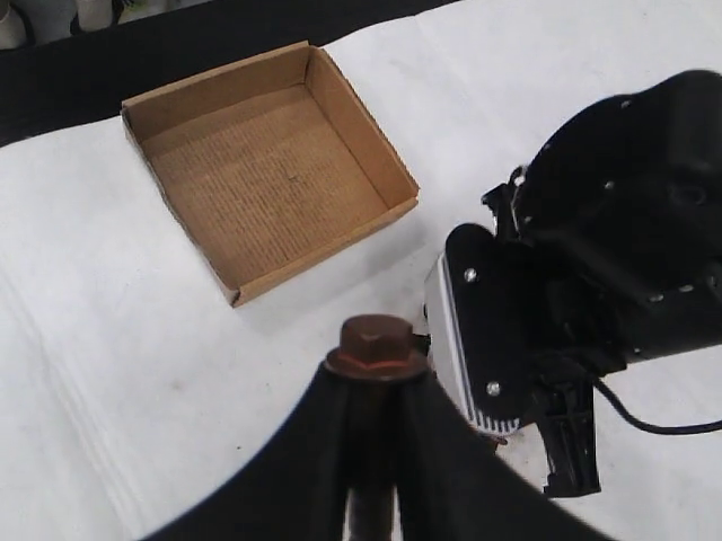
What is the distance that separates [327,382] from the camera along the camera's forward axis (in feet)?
0.338

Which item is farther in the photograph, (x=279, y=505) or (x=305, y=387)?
(x=305, y=387)

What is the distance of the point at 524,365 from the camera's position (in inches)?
8.89

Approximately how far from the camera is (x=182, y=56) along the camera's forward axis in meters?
0.443

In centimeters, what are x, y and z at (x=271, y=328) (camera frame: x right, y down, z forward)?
(-6.2, 5.7, 38.4)

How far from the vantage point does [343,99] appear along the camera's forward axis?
44.1cm

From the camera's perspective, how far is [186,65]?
44.1 cm

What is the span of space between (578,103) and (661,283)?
0.420m

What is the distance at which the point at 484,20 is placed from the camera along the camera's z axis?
0.570 metres

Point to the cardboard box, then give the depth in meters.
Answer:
(272, 169), 0.428 meters

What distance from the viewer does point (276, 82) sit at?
0.448 meters

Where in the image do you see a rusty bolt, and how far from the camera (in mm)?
(375, 344), 104 mm

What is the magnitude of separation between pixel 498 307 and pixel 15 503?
281mm

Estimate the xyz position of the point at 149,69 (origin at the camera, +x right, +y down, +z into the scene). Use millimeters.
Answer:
(-163, -136, 430)

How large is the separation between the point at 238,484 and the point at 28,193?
0.363 metres

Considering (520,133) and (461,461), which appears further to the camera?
(520,133)

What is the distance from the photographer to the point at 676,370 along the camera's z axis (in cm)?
47.5

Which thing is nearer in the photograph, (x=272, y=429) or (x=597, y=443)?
(x=272, y=429)

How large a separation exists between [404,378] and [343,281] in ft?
1.016
